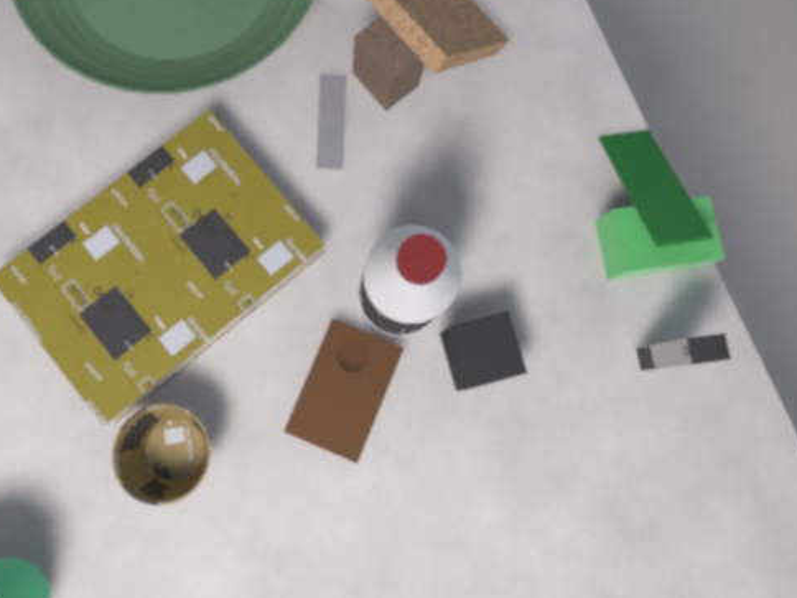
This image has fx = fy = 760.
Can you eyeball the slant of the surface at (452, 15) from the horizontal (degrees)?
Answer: 43°
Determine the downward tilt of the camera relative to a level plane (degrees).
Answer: 81°
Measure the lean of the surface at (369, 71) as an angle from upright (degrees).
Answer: 0°
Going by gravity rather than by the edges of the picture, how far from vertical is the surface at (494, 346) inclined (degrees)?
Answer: 90°
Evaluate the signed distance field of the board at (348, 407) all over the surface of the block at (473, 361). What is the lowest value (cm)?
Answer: 3 centimetres
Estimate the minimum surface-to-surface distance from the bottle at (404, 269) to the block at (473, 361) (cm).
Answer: 1 centimetre
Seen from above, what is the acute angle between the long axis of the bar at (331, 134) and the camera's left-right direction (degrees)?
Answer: 89°
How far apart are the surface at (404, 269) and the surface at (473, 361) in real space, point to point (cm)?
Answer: 14 centimetres
